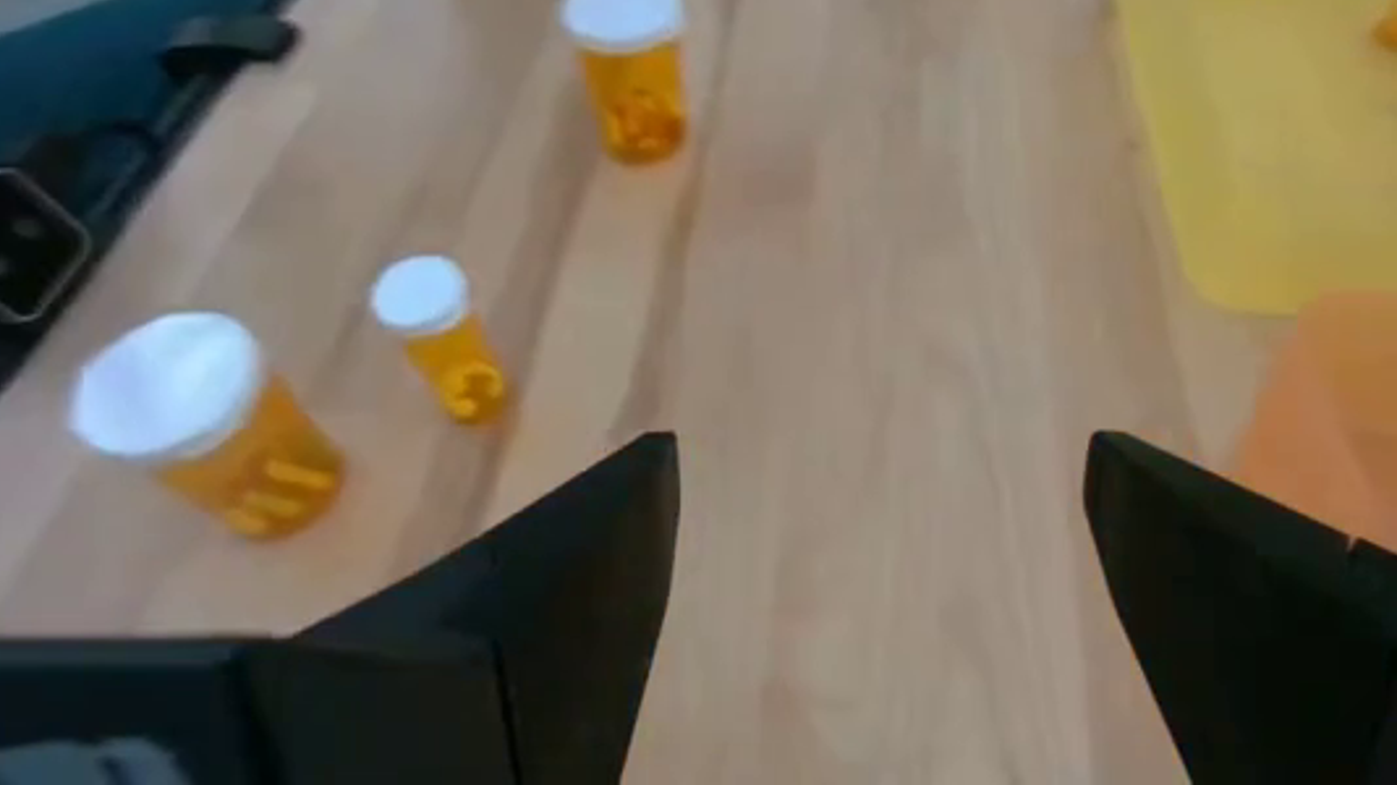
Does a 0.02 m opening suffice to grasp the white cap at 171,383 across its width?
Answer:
no
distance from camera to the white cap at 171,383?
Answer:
22.4 cm
